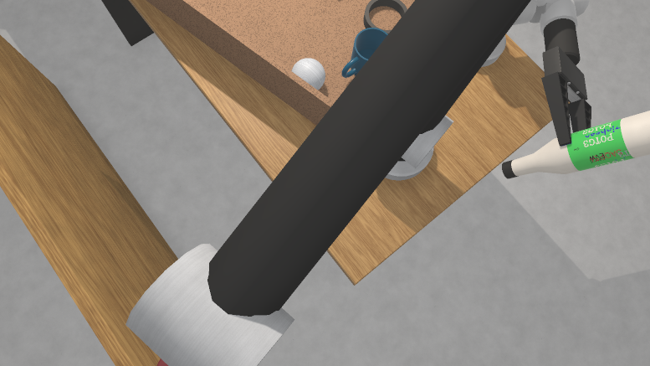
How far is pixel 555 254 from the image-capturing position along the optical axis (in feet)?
5.61

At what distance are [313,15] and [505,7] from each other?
652mm

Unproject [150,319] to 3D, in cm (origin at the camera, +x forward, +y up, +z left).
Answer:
(39.1, -11.3, 14.5)

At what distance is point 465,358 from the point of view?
159.7 cm

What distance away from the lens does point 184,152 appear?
1.75 metres

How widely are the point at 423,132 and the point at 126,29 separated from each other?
146.2 centimetres

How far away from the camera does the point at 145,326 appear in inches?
15.48

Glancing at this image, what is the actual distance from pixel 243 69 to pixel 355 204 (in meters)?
0.61

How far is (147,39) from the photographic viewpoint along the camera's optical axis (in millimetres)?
1867

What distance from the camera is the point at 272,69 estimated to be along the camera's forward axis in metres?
0.83

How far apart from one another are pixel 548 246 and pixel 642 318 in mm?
404

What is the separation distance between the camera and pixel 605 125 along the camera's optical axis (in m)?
0.68

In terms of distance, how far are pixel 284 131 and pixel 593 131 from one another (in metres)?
0.53

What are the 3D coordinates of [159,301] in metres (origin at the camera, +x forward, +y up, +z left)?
(0.389, -0.098, 0.137)

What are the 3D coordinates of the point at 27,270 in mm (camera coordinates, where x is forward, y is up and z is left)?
(1607, -299, 1018)

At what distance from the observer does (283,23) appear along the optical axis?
96.5 centimetres

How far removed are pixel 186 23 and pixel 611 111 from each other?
174.1cm

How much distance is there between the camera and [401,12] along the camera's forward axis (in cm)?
97.4
